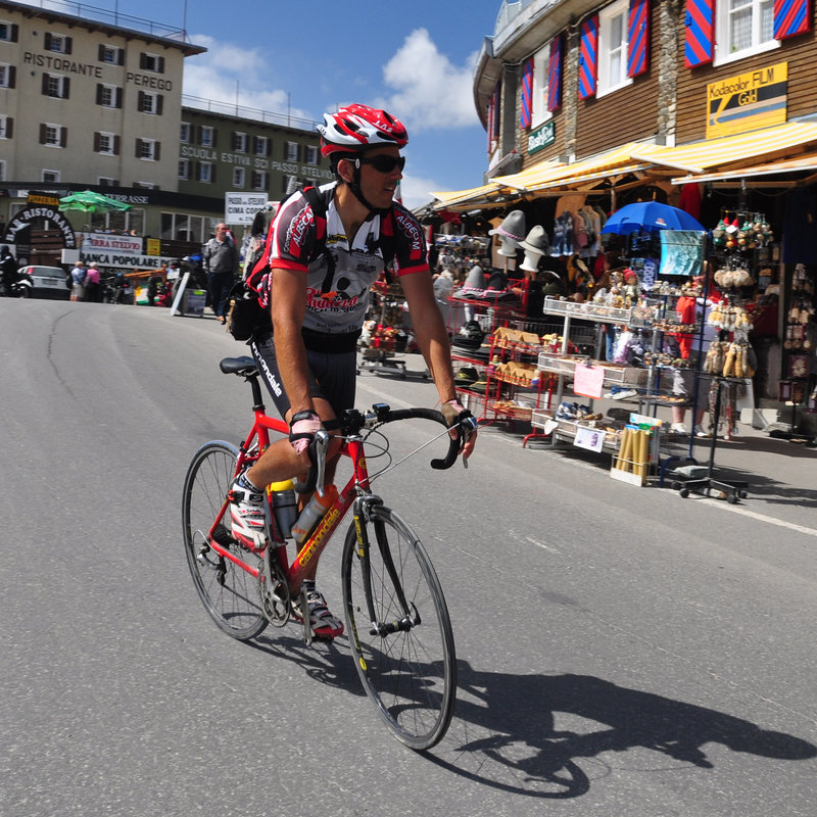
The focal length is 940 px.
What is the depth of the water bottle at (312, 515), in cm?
358.8
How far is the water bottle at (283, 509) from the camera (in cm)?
376.0
